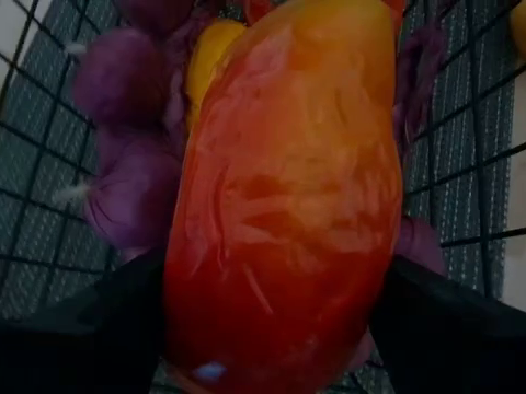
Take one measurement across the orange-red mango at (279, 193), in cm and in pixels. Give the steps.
Real size ≈ 5.0 cm
Edge pixels: (184, 174), (399, 217)
Apparent size = √((399 - 184)² + (217 - 174)²) = 219 px
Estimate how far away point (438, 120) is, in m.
0.233
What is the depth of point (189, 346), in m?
0.081
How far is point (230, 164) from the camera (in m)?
0.075
